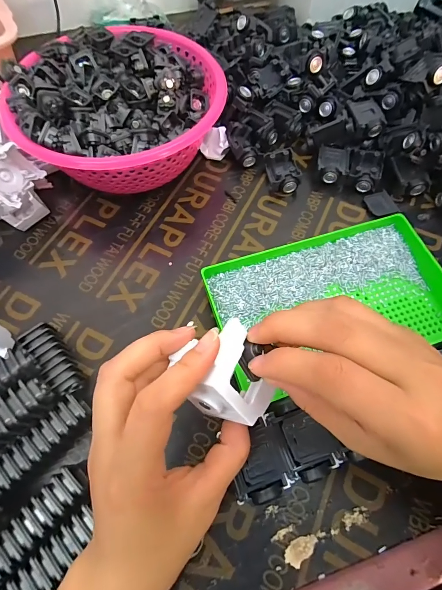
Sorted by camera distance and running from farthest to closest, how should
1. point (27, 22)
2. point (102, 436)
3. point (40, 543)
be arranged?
point (27, 22)
point (40, 543)
point (102, 436)

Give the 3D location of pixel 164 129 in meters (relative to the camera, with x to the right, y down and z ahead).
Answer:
(-0.070, -0.205, 0.388)

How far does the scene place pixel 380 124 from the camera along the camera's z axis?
1.372 ft

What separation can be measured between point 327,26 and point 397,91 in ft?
0.712

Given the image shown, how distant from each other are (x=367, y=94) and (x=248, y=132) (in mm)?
171

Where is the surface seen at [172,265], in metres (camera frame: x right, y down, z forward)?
(-0.058, -0.035, 0.376)

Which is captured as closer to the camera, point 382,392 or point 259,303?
point 382,392

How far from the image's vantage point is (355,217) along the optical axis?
410mm

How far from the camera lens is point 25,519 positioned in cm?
24.4

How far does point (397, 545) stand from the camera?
0.260 metres

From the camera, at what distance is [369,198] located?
0.418 meters

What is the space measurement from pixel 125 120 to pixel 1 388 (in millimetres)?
316

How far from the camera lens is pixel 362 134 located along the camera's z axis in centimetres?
42.1

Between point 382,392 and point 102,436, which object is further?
point 102,436

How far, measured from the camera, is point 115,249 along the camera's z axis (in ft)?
1.272

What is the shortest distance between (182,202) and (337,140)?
23.7 cm

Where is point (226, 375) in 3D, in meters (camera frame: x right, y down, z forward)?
(0.003, 0.042, 0.165)

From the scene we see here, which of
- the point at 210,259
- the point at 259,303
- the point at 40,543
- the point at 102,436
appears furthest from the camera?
the point at 210,259

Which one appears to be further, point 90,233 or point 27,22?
point 27,22

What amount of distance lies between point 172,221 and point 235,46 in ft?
1.003

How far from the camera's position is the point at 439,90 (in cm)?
40.5

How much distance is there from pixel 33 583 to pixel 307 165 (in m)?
0.526

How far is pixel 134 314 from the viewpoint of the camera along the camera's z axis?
0.350 meters
